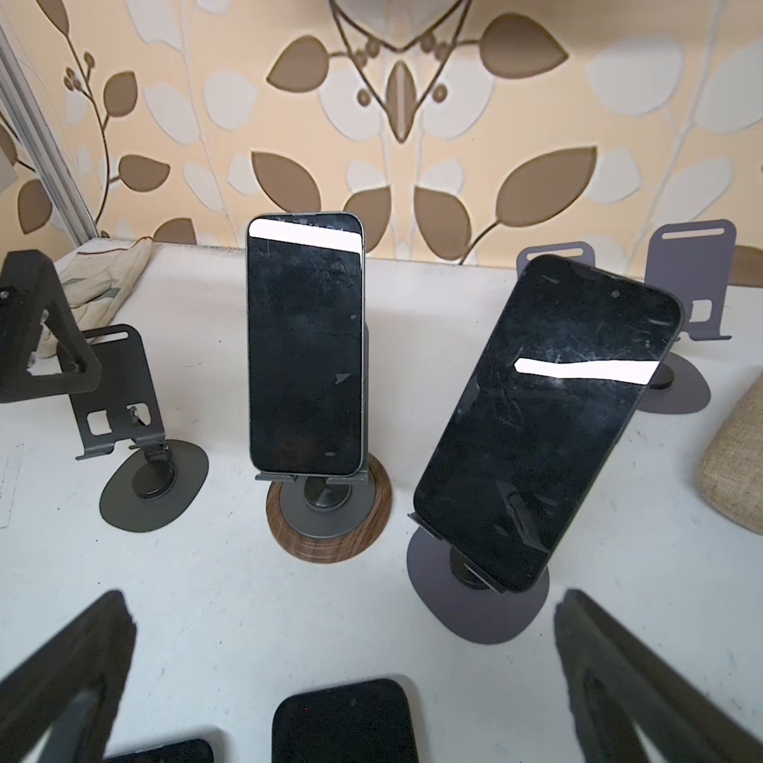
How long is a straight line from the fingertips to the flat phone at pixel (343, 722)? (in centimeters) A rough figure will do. approx. 18 centimeters
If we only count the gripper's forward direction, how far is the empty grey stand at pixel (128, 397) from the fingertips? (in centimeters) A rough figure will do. approx. 20 centimeters
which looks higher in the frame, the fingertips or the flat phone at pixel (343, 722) the fingertips
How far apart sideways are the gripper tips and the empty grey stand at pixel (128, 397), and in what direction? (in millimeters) left: 152 millimeters
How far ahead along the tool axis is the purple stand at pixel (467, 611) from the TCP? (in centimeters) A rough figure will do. approx. 11 centimeters
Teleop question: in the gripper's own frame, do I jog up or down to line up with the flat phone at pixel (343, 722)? down
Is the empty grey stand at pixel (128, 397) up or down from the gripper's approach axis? down
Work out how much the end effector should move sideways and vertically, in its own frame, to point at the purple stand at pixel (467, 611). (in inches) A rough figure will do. right: 3 inches, down: 6 inches
